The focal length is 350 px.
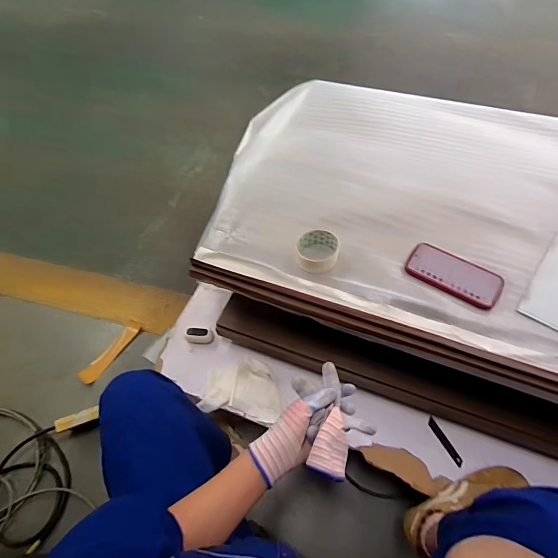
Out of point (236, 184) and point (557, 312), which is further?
point (236, 184)

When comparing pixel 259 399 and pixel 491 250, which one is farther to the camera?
pixel 259 399

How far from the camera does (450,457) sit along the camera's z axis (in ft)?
2.393

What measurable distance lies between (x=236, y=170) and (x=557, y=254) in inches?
27.44

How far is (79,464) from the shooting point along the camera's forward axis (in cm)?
100.8

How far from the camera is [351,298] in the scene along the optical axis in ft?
2.190

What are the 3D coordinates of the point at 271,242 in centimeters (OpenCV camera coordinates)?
(-1.6, -7.8, 75.2)

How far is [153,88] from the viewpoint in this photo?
1809mm

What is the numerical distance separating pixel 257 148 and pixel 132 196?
914mm

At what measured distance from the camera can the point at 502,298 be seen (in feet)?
2.093

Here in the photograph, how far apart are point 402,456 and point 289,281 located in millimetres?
445

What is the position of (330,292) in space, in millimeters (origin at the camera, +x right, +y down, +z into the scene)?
(98, 27, 673)

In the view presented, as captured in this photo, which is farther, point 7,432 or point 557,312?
point 7,432

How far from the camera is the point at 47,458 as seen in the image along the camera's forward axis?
0.985 meters

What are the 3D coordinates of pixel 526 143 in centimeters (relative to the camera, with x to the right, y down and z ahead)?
(66.0, -36.2, 94.2)

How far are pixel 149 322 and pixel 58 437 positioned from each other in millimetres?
409

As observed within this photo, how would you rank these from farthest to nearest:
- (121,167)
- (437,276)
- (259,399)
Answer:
1. (121,167)
2. (259,399)
3. (437,276)

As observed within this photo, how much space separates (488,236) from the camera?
750 mm

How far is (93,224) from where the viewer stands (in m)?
1.805

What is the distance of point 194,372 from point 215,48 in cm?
208.8

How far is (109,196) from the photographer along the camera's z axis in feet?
5.822

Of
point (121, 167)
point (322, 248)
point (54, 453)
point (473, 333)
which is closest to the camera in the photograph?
point (473, 333)

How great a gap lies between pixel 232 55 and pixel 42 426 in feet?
7.111
